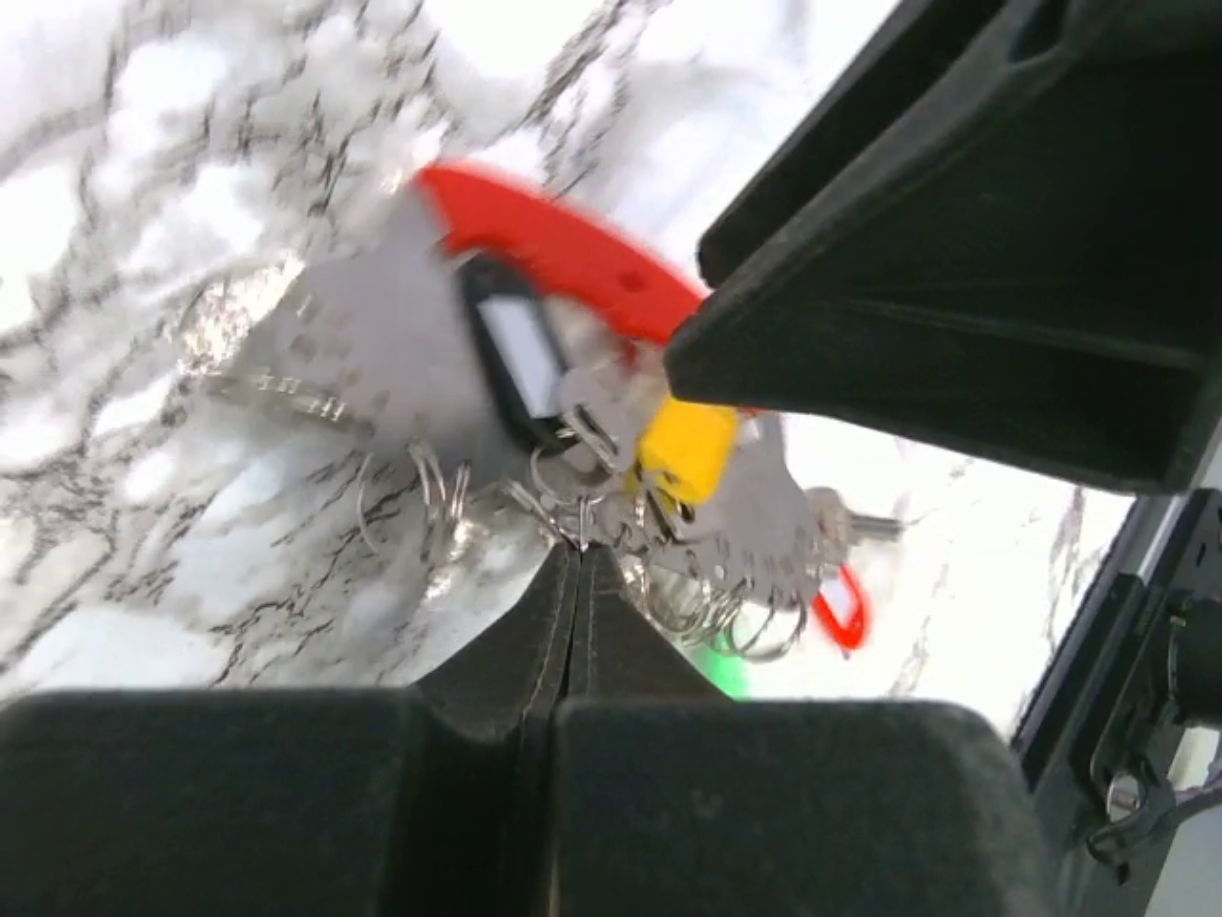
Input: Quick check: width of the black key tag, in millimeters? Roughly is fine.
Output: 18 mm, roughly.
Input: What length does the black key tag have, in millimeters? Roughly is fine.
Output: Looks like 50 mm.
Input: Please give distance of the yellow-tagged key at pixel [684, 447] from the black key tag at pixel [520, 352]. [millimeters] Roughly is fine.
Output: Close to 45 mm.
